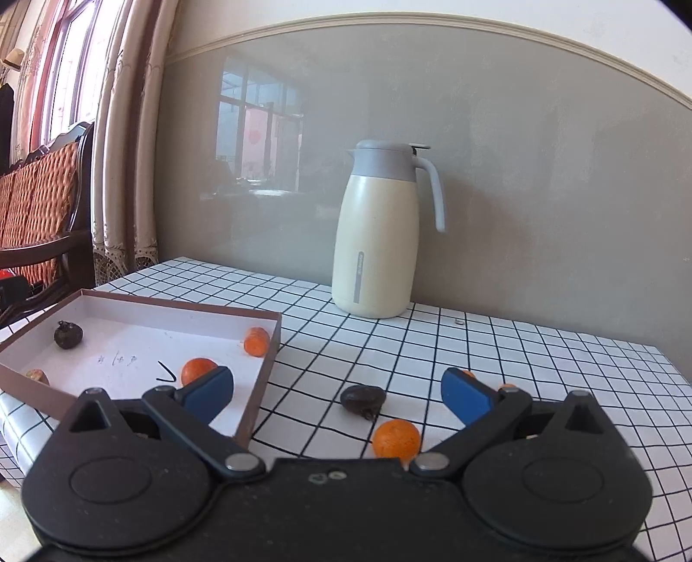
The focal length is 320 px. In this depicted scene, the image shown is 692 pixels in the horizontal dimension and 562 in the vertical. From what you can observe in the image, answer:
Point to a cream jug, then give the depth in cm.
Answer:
[381, 234], 45.7 cm

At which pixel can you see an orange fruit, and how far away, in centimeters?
(396,439), 22.9 centimeters

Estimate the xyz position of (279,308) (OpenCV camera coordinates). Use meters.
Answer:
(-0.096, 0.023, 0.515)

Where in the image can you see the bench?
(43, 209)

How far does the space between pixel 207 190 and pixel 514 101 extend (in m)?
0.678

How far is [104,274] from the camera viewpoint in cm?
68.1

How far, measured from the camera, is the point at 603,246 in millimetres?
450

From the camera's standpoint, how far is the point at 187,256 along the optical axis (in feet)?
2.495

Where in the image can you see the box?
[264,381]

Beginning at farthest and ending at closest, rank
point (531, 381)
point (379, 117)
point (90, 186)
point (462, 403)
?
1. point (90, 186)
2. point (379, 117)
3. point (531, 381)
4. point (462, 403)

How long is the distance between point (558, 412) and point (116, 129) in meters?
0.886

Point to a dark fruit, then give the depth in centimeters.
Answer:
(362, 401), 28.5 centimeters

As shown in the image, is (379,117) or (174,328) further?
(379,117)

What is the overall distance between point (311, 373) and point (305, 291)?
25.3cm

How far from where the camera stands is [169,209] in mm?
742

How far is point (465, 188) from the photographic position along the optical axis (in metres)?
0.517

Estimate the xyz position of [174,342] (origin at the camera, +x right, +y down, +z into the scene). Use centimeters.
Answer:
(-21.1, 6.3, 37.3)

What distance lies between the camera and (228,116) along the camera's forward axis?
0.621 metres

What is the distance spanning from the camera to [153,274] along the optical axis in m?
0.607

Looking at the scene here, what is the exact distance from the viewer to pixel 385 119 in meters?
0.526

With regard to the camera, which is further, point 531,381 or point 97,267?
point 97,267

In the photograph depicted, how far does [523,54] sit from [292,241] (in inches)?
23.92
